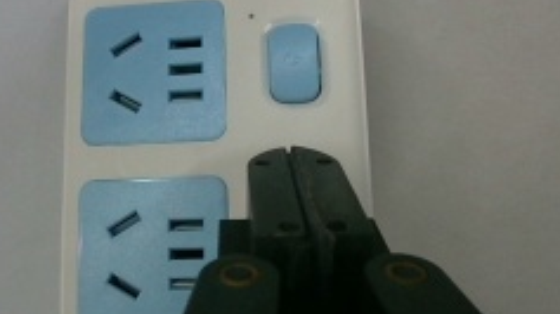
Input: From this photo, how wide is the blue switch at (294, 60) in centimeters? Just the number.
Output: 1.2
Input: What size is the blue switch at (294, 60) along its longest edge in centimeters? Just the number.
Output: 1.9
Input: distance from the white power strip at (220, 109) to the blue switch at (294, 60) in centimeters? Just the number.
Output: 2.1
